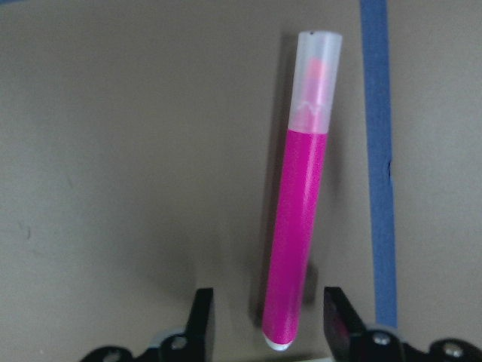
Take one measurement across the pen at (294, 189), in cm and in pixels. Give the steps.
Real size ≈ 1.5 cm
Endpoints: (280, 188), (318, 193)
Apparent size = √((318 - 280)² + (193 - 188)²) = 38 px
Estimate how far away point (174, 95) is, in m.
0.142
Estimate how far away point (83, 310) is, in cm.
17.1
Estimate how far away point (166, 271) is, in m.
0.163
